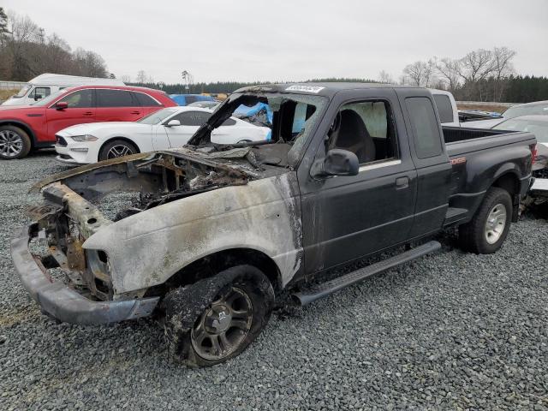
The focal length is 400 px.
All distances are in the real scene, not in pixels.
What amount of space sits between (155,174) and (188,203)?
1.57 metres

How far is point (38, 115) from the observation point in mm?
10086

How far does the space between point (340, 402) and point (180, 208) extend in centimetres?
156

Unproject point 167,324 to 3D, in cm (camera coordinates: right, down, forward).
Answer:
(-67, 75, 254)

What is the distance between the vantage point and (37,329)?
3176mm

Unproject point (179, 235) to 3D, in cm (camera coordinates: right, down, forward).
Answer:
(-58, 19, 246)

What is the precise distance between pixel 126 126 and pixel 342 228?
6.64 m

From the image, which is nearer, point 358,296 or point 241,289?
point 241,289

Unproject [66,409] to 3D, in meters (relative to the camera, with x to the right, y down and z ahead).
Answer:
(-1.24, 1.22, 2.41)

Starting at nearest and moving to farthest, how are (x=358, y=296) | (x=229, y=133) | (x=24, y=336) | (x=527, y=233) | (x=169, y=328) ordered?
(x=169, y=328), (x=24, y=336), (x=358, y=296), (x=527, y=233), (x=229, y=133)

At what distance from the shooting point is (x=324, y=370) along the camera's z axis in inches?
109

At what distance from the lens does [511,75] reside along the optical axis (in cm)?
6078

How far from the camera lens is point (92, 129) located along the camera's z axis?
26.7ft

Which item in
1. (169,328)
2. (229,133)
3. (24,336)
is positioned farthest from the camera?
(229,133)

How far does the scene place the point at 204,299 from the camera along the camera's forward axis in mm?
2564

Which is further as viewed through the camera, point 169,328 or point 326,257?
point 326,257

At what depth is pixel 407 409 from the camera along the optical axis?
245 cm

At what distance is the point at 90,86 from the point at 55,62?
50126 millimetres

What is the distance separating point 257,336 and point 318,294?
555 millimetres

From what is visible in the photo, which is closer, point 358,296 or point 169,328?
point 169,328

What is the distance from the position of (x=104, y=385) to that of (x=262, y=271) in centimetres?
129

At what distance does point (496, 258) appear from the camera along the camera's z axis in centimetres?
464

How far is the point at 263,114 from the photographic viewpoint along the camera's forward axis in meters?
10.9
